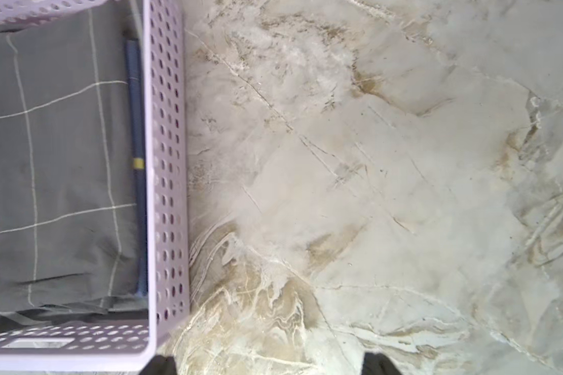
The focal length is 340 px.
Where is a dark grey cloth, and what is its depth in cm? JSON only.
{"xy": [46, 228], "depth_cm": 30.4}
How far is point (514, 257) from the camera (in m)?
0.266
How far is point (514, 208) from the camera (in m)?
0.270
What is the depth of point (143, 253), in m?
0.296
